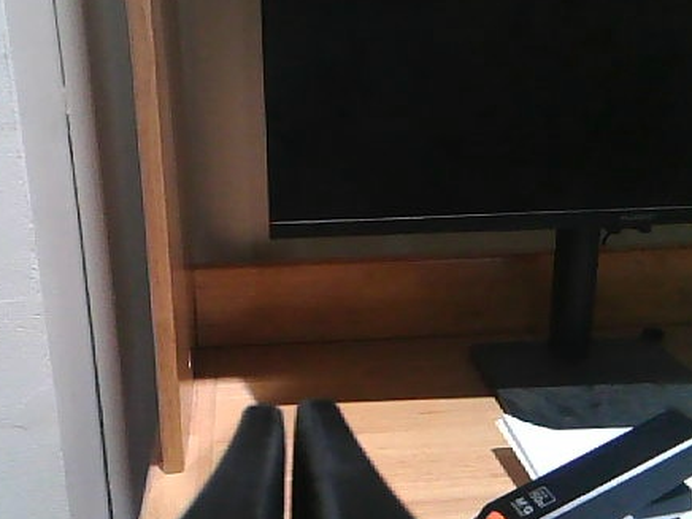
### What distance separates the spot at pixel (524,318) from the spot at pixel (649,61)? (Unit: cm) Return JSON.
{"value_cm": 29.2}

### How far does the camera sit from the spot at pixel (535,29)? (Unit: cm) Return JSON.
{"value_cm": 54.4}

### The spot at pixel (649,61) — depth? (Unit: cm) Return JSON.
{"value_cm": 55.8}

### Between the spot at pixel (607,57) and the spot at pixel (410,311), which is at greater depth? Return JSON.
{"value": "spot at pixel (410,311)"}

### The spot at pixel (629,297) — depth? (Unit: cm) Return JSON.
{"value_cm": 78.6}

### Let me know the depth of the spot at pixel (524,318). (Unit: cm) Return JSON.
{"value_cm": 77.5}

